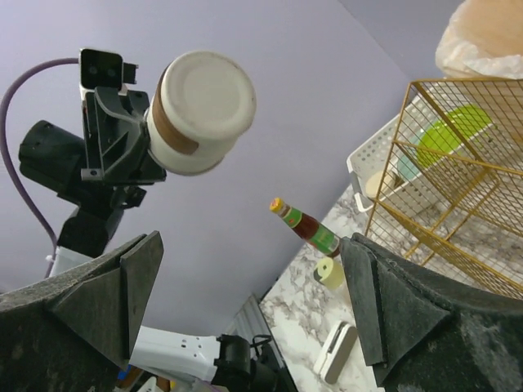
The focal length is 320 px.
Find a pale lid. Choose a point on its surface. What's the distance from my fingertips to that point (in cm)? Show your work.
Where the fingertips would meet: pixel (251, 240), depth ≈ 14.9 cm
Pale lid: pixel (207, 93), depth ≈ 21.3 cm
Forward = object depth − fingertip depth = 21.3 − 14.9 = 6.4 cm
Right of the fingertips ≈ -3.2 cm
Down from the fingertips ≈ -8.9 cm
Distance = √(forward² + right² + down²) = √(6.4² + (-3.2)² + (-8.9)²) = 11.4 cm
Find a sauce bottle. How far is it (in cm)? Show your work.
Location: (306, 226)
Opposite edges: (299, 236), (312, 218)
Size in the image = √((312 − 299)² + (236 − 218)²) = 22 px
True size ≈ 4.9 cm
Distance = focal length × true size ÷ size in the image = 320 × 4.9 ÷ 22 = 71.3 cm
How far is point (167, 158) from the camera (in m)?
0.253
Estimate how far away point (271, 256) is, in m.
0.905
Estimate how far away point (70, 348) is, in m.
0.080
